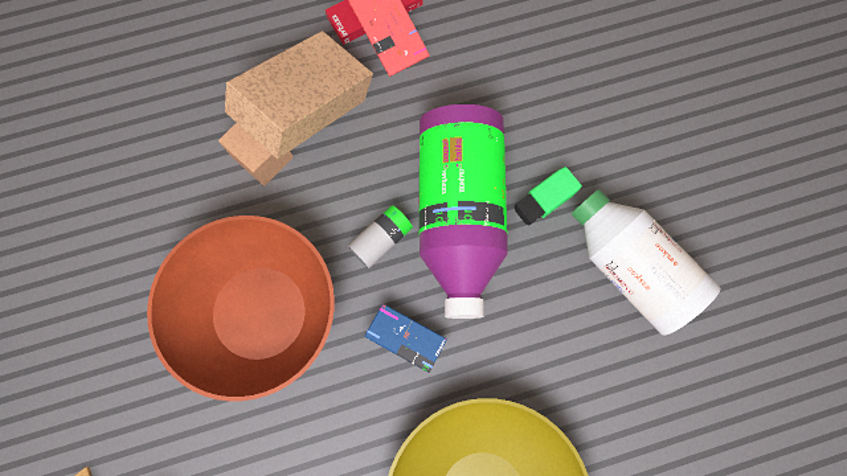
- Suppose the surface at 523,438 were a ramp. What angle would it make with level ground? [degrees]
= 37
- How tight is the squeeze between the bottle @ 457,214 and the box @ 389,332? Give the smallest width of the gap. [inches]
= 0.6
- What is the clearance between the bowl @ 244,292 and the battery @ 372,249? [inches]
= 1.3
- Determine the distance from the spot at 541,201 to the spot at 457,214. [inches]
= 3.6
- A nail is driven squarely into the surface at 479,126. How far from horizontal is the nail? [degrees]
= 70
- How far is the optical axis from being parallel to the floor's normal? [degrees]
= 13
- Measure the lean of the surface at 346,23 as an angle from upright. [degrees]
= 90
